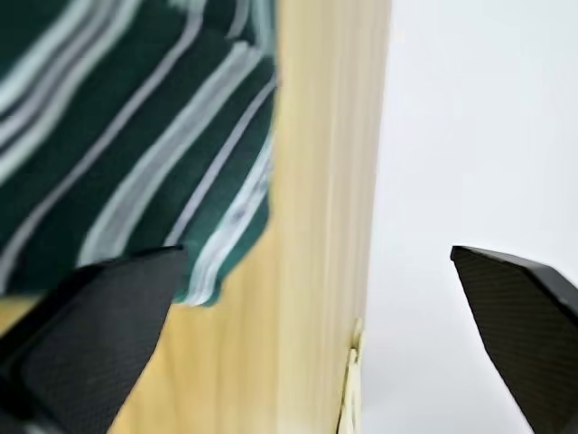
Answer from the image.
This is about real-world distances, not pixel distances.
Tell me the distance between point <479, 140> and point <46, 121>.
68.3cm.
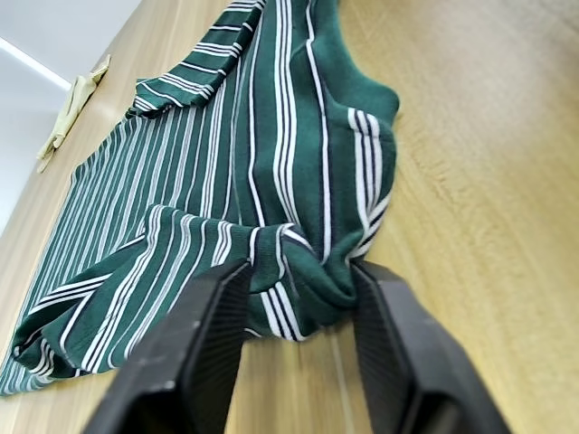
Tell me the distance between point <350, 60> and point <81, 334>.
21.9cm.
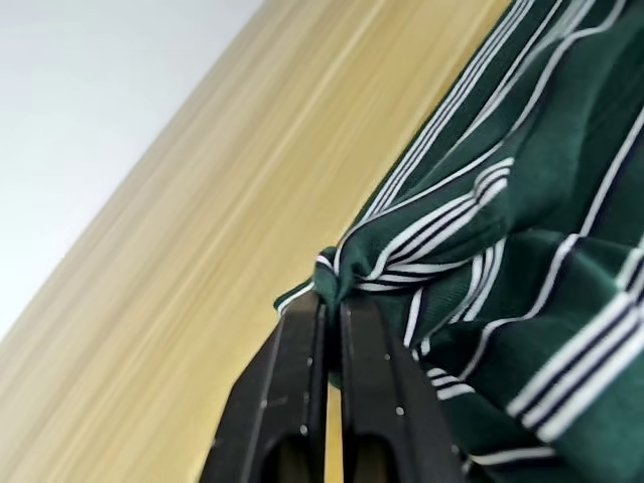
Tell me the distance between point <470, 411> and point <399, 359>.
4.5cm.
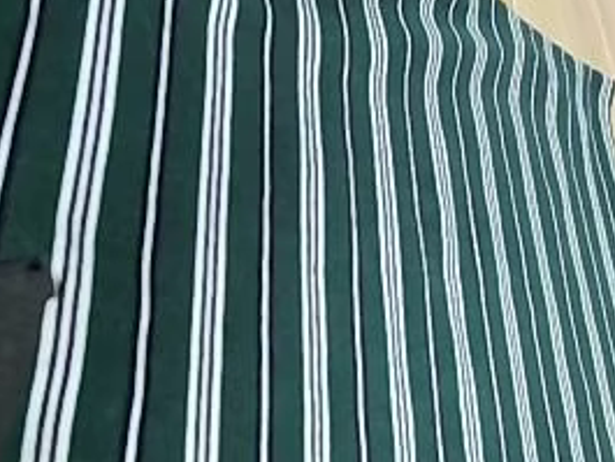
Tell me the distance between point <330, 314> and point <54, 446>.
9.3cm.
